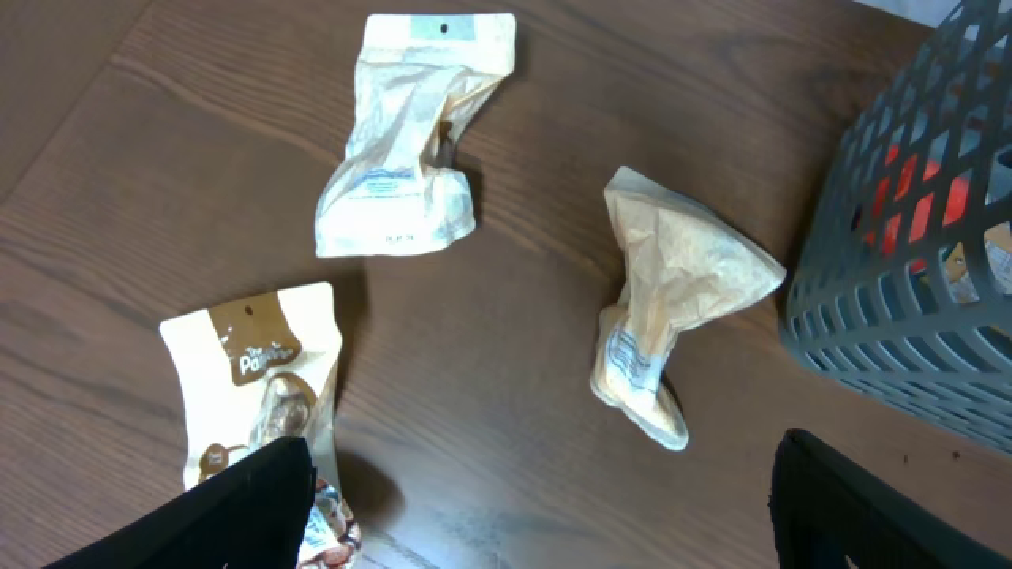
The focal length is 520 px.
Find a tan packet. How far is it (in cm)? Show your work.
Position in the image: (255, 346)
Edge pixels: (188, 447), (333, 425)
Apparent span = sqrt((333 - 188)^2 + (447 - 425)^2) = 147 px
Real span ≈ 11.3 cm
Depth = focal length * real span / apparent span = 520 * 11.3 / 147 = 40.0 cm
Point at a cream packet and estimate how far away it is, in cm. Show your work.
Position in the image: (701, 274)
Edge pixels: (599, 395), (707, 211)
Apparent span = sqrt((707 - 599)^2 + (395 - 211)^2) = 213 px
Real span ≈ 16.8 cm
Depth = focal length * real span / apparent span = 520 * 16.8 / 213 = 41.0 cm
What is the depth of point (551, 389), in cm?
40.2
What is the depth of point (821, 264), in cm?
35.3
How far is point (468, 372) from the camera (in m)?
0.406
